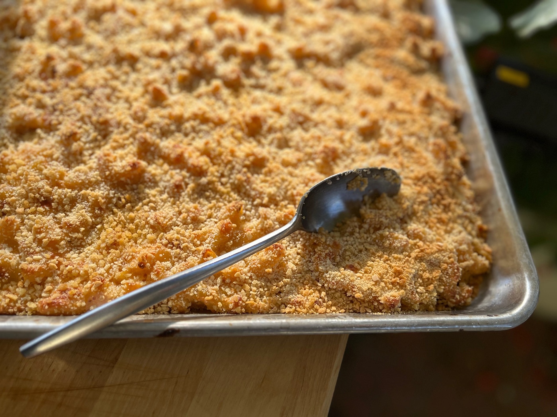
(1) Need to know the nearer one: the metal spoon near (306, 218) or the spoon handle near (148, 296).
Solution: spoon handle
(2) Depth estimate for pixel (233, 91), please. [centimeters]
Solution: 35.8
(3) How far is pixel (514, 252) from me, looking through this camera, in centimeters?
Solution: 31.3
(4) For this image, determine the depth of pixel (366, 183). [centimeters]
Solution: 31.7
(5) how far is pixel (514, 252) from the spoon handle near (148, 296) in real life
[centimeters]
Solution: 19.1
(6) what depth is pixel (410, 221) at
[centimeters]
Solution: 32.4
